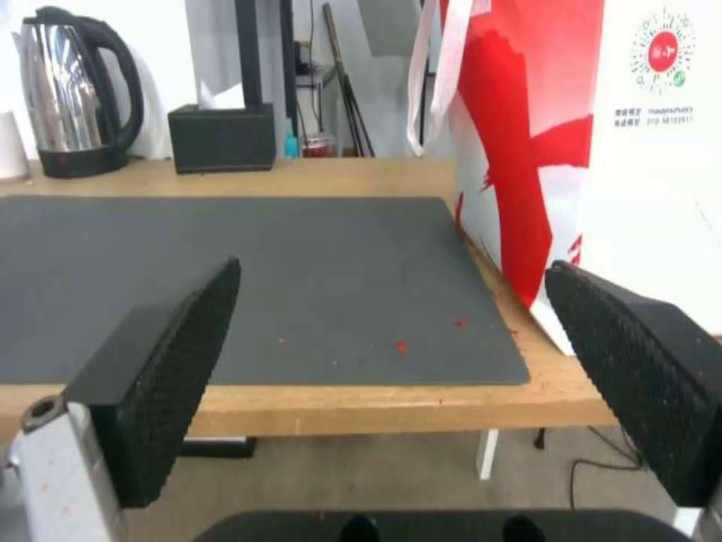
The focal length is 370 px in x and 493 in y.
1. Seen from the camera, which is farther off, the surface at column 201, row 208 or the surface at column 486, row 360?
The surface at column 201, row 208
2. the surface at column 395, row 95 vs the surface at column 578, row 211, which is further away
The surface at column 395, row 95
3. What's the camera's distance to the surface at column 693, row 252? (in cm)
Approximately 29.8 centimetres
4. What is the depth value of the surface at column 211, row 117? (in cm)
Approximately 75.0 centimetres
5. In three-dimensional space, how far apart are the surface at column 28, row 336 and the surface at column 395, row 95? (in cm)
Approximately 304.6 centimetres
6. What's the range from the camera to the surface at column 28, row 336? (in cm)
Approximately 33.5 centimetres
